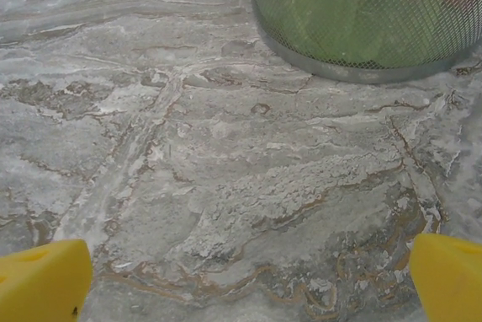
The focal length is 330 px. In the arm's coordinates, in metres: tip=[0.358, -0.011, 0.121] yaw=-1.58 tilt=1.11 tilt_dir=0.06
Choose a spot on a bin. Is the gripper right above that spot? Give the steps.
Bin: at (358, 3)
Going straight down, the gripper lands at: (277, 314)
Error right in the picture: about 0.068 m
Error up in the picture: about 0.156 m
Picture right, in the arm's axes = (cos(yaw), sin(yaw)) = (cos(-1.58), sin(-1.58)) = (-0.009, -1.000)
Picture up, in the arm's axes = (-sin(yaw), cos(yaw)) = (1.000, -0.009)
Move = error right * picture right + error up * picture up = 0.068 * (-0.009, -1.000) + 0.156 * (1.000, -0.009) = (0.155, -0.069) m
Goal = tip + move = (0.358, -0.011) + (0.155, -0.069) = (0.513, -0.080) m
Distance to move = sqrt(0.155^2 + (-0.069)^2) = 0.170 m
Lined up (within 0.02 m)? 0.170 >= 0.02, so no
